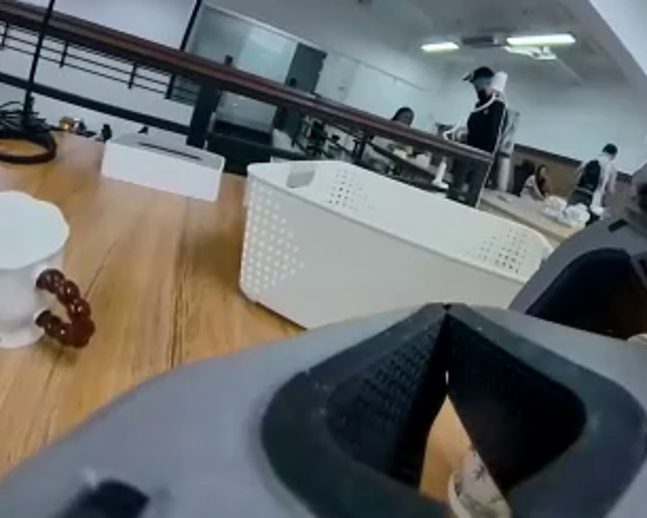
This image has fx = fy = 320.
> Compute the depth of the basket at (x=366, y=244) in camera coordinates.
Roughly 0.29 meters from the viewpoint.
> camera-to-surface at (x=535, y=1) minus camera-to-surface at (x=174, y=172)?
About 1.82 meters further away.
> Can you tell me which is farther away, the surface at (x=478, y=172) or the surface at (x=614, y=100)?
The surface at (x=614, y=100) is deeper.
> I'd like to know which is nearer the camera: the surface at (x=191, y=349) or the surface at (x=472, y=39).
The surface at (x=191, y=349), it seems.
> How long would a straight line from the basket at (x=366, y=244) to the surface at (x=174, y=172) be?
Best guess: 0.43 meters.
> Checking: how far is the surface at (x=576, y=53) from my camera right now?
The camera is 2.84 meters from the surface at (x=576, y=53).
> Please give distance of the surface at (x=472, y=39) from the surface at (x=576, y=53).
~1.76 meters
